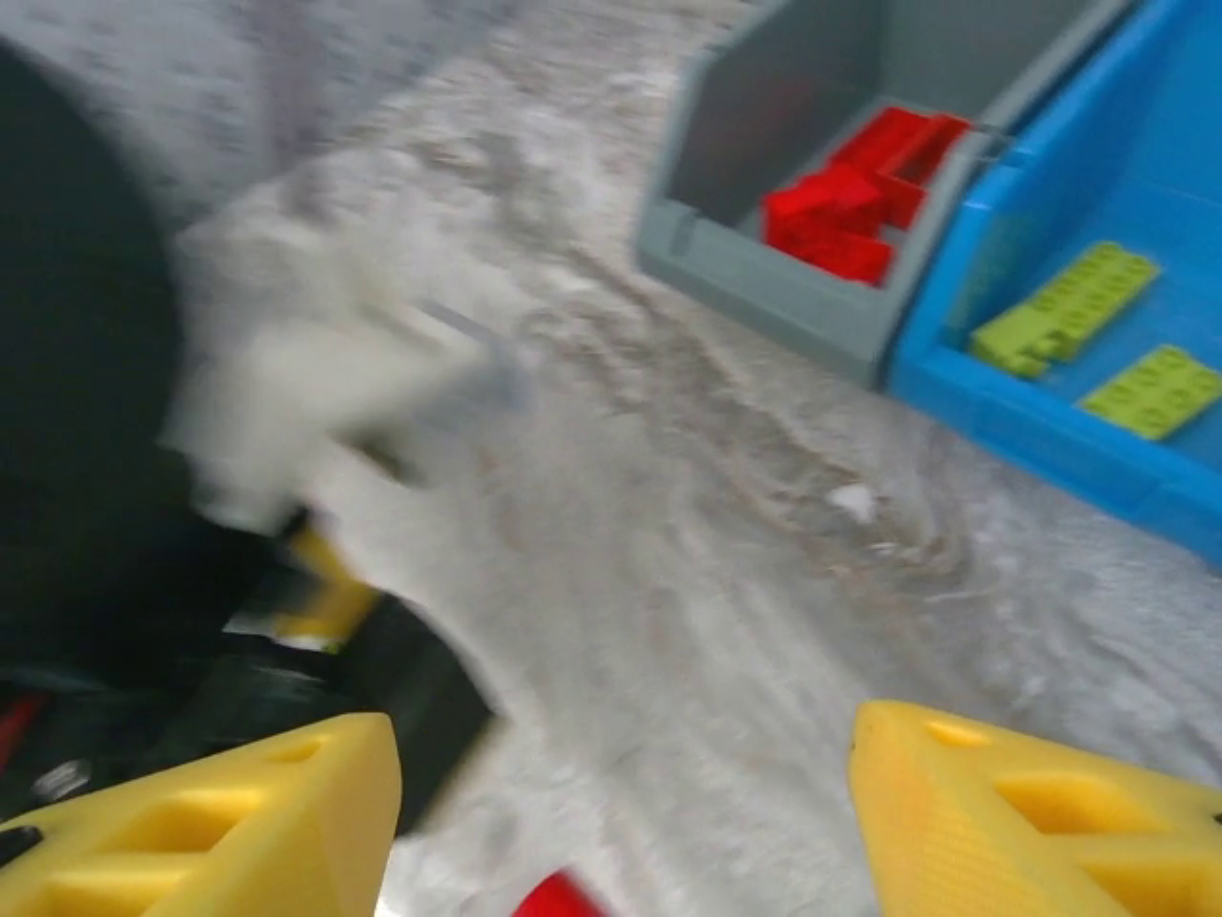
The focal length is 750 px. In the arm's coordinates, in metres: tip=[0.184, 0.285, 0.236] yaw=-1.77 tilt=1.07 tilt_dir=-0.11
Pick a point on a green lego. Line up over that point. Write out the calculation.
Green lego: pixel (1165, 390)
Going straight down, the gripper lands at: (730, 903)
Error right in the image ≈ 0.212 m
Error up in the image ≈ 0.185 m
Image right, in the arm's axes = (cos(yaw), sin(yaw)) = (cos(-1.77), sin(-1.77)) = (-0.198, -0.980)
Image up, in the arm's axes = (-sin(yaw), cos(yaw)) = (0.980, -0.198)
Move = error right × image right + error up × image up = 0.212 × (-0.198, -0.980) + 0.185 × (0.980, -0.198) = (0.139, -0.244) m
New position = tip + move = (0.184, 0.285) + (0.139, -0.244) = (0.323, 0.041) m
Length of the move = √(0.139² + (-0.244)²) = 0.281 m
Lined up before the move (within 0.02 m)? 0.281 ≥ 0.02, so no
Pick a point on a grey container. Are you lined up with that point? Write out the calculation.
Grey container: pixel (774, 96)
Going straight down, the gripper lands at: (730, 903)
Error right in the image ≈ 0.069 m
Error up in the image ≈ 0.380 m
Image right, in the arm's axes = (cos(yaw), sin(yaw)) = (cos(-1.77), sin(-1.77)) = (-0.198, -0.980)
Image up, in the arm's axes = (-sin(yaw), cos(yaw)) = (0.980, -0.198)
Move = error right × image right + error up × image up = 0.069 × (-0.198, -0.980) + 0.380 × (0.980, -0.198) = (0.359, -0.143) m
New position = tip + move = (0.184, 0.285) + (0.359, -0.143) = (0.543, 0.142) m
Length of the move = √(0.359² + (-0.143)²) = 0.386 m
Lined up (within 0.02 m)? 0.386 ≥ 0.02, so no
